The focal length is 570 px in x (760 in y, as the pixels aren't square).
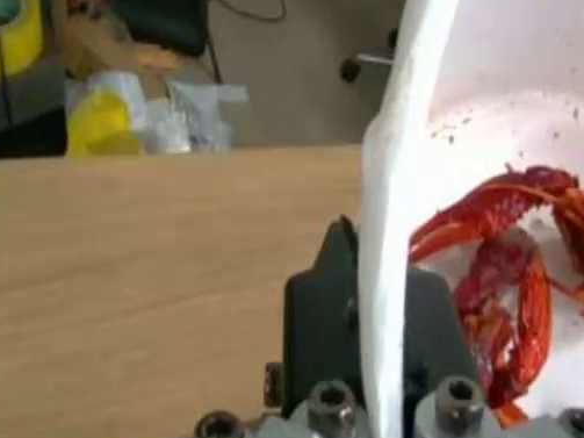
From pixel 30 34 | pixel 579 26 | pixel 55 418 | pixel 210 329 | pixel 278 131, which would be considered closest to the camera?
pixel 579 26

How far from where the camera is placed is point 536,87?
0.698 feet

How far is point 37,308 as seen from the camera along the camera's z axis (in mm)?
500

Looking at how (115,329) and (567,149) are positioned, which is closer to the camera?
(567,149)

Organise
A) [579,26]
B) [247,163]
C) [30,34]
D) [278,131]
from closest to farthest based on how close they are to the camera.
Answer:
[579,26], [247,163], [30,34], [278,131]

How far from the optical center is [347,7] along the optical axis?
8.645 feet

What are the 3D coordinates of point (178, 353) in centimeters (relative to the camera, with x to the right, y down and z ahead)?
(-10.3, 9.2, 51.4)

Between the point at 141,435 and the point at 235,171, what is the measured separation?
0.899ft

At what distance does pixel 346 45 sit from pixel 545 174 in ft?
7.56

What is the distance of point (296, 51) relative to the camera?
2313 millimetres

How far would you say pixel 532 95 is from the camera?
0.21 metres

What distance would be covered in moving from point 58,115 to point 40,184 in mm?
312

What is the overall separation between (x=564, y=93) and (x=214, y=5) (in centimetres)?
221.9

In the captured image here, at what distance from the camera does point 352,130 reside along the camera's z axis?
7.034ft

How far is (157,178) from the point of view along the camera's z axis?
622 millimetres

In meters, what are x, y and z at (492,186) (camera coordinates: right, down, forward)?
(0.073, -0.009, 0.205)

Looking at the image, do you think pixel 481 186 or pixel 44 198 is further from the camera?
pixel 44 198

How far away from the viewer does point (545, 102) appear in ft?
0.70

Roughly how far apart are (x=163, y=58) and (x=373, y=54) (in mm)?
971

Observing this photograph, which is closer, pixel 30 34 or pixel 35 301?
pixel 35 301

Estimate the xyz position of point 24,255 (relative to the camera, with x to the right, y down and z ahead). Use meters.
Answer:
(-0.246, 0.025, 0.525)

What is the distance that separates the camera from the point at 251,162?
68.2cm

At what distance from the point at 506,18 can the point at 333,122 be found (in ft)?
6.43
